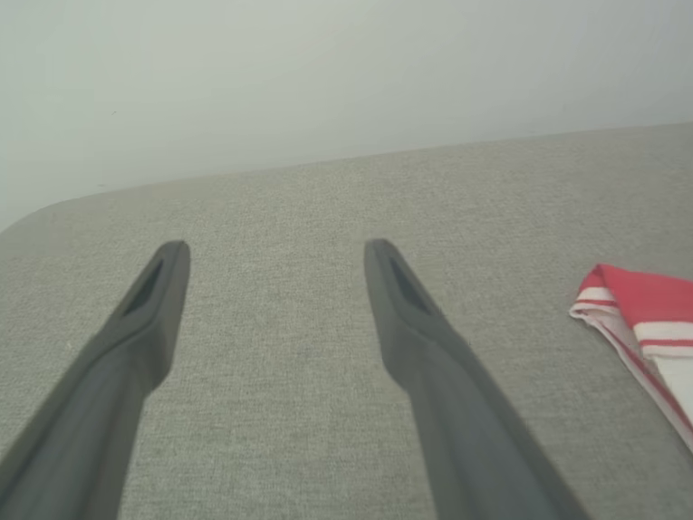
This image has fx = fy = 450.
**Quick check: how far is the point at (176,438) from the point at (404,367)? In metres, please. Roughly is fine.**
0.17 m

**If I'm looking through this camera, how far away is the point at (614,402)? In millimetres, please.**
215 mm

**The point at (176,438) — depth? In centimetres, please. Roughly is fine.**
21 cm

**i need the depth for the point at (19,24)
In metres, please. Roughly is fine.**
0.51 m

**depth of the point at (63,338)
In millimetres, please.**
275 mm

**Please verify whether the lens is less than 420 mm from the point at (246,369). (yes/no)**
yes

